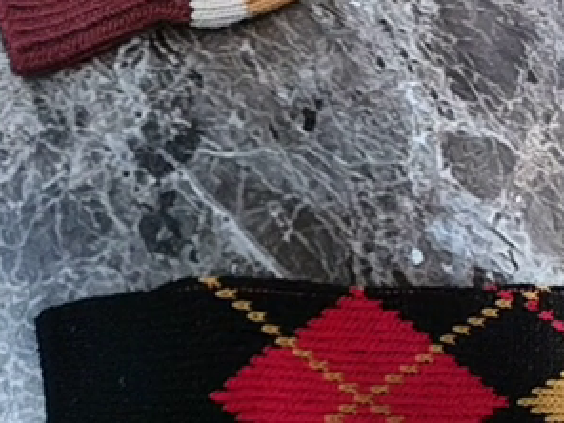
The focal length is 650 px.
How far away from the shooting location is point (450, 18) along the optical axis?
0.15 meters

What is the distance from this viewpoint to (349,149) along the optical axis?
0.13m

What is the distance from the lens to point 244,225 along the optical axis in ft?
0.41

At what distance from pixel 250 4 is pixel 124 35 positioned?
0.03 meters

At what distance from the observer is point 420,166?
134 mm

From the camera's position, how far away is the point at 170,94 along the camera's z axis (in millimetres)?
131

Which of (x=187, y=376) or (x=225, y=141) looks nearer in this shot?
(x=187, y=376)

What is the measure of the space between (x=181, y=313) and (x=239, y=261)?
0.057 ft

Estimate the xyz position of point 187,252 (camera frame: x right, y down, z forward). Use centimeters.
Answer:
(-1.8, 0.8, 12.1)

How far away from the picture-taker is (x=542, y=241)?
0.13 m

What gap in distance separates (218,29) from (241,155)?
0.03m

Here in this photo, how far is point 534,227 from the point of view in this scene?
13.4 cm

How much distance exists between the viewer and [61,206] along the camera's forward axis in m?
0.12

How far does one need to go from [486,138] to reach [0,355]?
10.9cm

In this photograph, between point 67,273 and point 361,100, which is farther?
point 361,100

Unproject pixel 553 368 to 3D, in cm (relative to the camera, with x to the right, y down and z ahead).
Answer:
(5.3, 3.0, 11.7)

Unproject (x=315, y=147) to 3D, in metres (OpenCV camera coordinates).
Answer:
(0.007, -0.013, 0.132)

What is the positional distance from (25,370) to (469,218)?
0.09m

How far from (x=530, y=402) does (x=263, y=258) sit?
5.8 cm

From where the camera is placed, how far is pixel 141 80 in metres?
0.13

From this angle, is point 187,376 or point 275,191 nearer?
point 187,376
